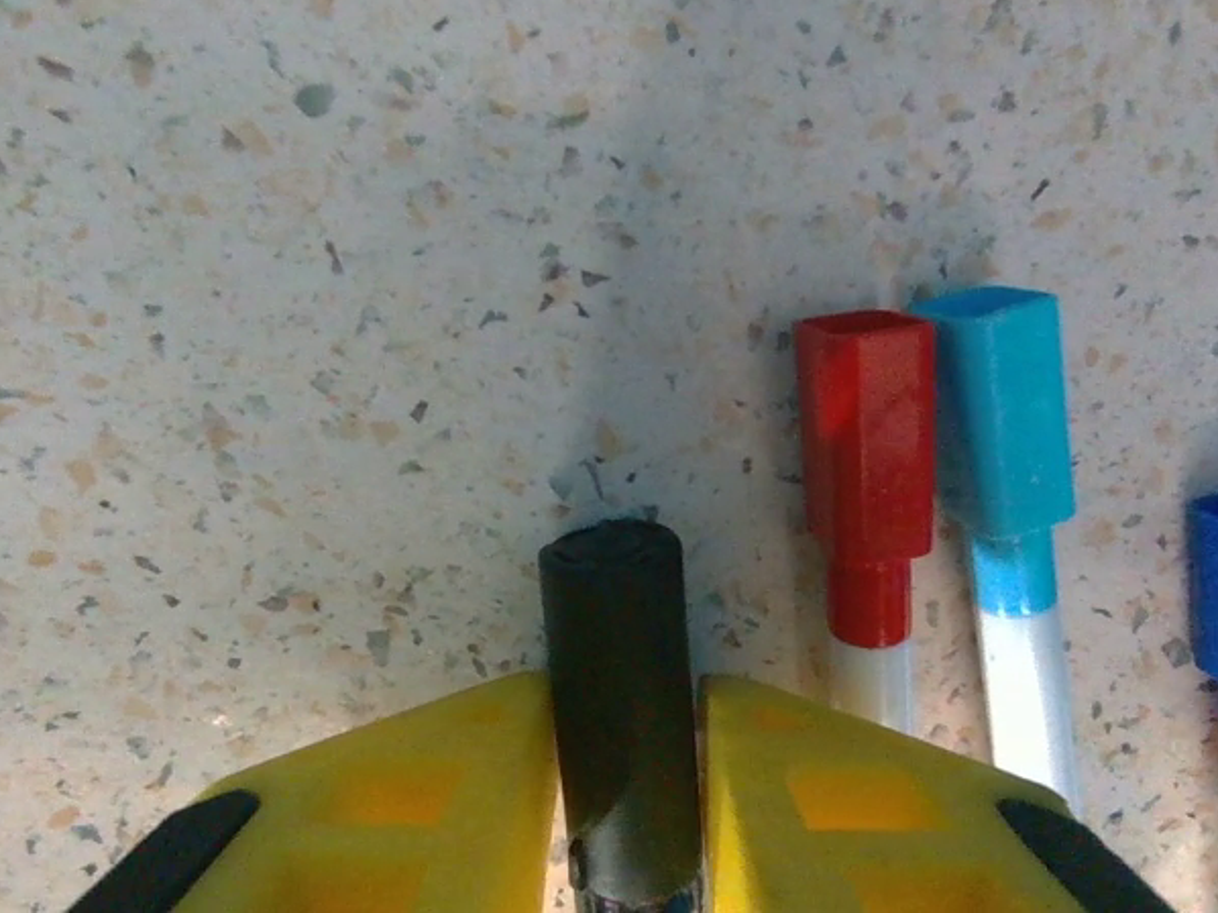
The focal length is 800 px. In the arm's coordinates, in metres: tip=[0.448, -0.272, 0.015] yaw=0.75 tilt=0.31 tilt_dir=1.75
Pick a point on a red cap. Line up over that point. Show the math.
Red cap: pixel (864, 435)
Spot straight below the gripper: (625, 714)
Gap right in the picture ≈ 0.021 m
Gap up in the picture ≈ 0.036 m
Picture right, in the arm's axes = (cos(yaw), sin(yaw)) = (cos(0.75), sin(0.75)) = (0.732, 0.682)
Picture up, in the arm's axes = (-sin(yaw), cos(yaw)) = (-0.682, 0.732)
Move = gap right × picture right + gap up × picture up = 0.021 × (0.732, 0.682) + 0.036 × (-0.682, 0.732) = (-0.009, 0.041) m
Goal = tip + move = (0.448, -0.272) + (-0.009, 0.041) = (0.439, -0.231) m
Distance to move = √((-0.009)² + 0.041²) = 0.042 m
Already lined up (within 0.02 m)? 0.042 ≥ 0.02, so no
